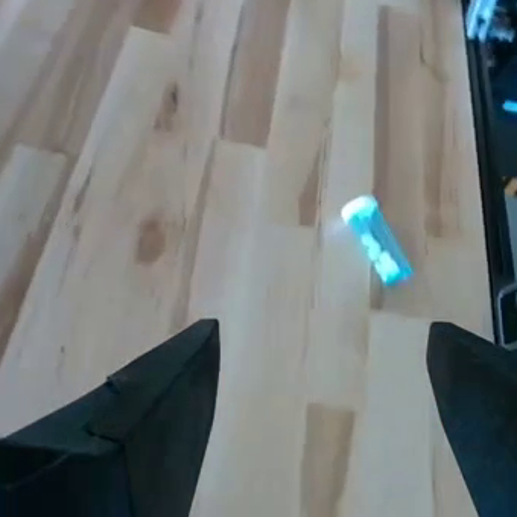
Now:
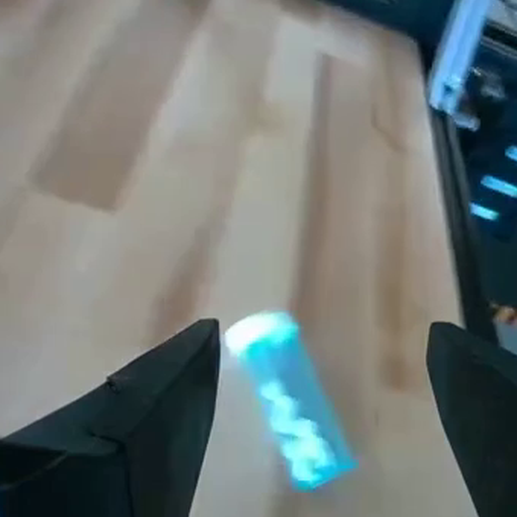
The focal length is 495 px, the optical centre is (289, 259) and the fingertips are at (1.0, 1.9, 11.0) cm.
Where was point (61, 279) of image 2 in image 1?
[247, 191]
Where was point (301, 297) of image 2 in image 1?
[379, 186]
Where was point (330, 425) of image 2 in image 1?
[398, 254]
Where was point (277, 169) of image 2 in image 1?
[357, 107]
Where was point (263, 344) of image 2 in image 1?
[360, 215]
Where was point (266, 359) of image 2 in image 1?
[363, 222]
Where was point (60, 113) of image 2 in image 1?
[221, 87]
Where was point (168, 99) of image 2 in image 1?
[281, 65]
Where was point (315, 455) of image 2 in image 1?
[391, 269]
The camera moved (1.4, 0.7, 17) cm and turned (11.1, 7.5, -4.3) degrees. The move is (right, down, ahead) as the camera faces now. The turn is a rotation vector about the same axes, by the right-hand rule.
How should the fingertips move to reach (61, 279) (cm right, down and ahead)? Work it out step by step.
In image 1: (247, 191)
Lens distortion: small
Corrected for the turn = (247, 191) rotated by (-11.1, -7.5, 4.3) degrees = (183, 282)
Disparity in x = 183 - 61 = 122 px
Pixels from centre = 183 - 289 = -106 px
Depth = (focal length * move right - pixels from centre * move ahead) / disparity = (495 * 1.4 - (-106) * 17) / 122 = (693 - (-1802)) / 122 = 2495 / 122 = 20.5 cm
Right of the camera = (x - centre x) * depth / focal length = (61 - 289) * 20.5 / 495 = -9.4 cm
Down from the camera = (y - centre y) * depth / focal length = (279 - 259) * 20.5 / 495 = 0.8 cm
From the fingertips = (right, down, depth) - fingertips = (-9.4, 0.8, 20.5) - (1.0, 1.9, 11.0) = (-10.4, -1.1, 9.5) cm
Between the fingers? no
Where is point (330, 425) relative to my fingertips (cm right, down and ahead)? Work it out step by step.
In image 1: (398, 254)
Lens distortion: small
Corrected for the turn = (398, 254) rotated by (-11.1, -7.5, 4.3) degrees = (329, 356)
Disparity in y = 356 - 425 = -69 px
Pixels from centre = 356 - 259 = 97 px
Depth = (focal length * move down - pixels from centre * move ahead) / disparity = (495 * 0.7 - 97 * 17) / (-69) = (346.5 - 1649) / (-69) = -1302.5 / (-69) = 18.9 cm
Right of the camera = (x - centre x) * depth / focal length = (330 - 289) * 18.9 / 495 = 1.6 cm
Down from the camera = (y - centre y) * depth / focal length = (425 - 259) * 18.9 / 495 = 6.3 cm
From the fingertips = (right, down, depth) - fingertips = (1.6, 6.3, 18.9) - (1.0, 1.9, 11.0) = (0.6, 4.4, 7.9) cm
Between the fingers? no
